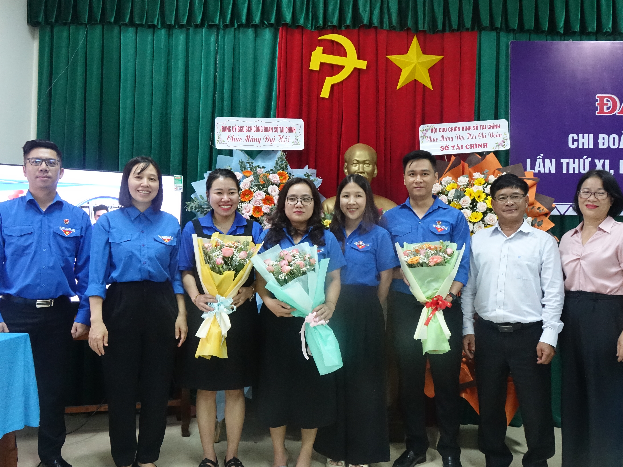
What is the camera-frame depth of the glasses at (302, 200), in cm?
276.0
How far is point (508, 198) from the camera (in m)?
2.708
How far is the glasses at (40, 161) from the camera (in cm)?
281.0
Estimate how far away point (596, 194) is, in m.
2.639
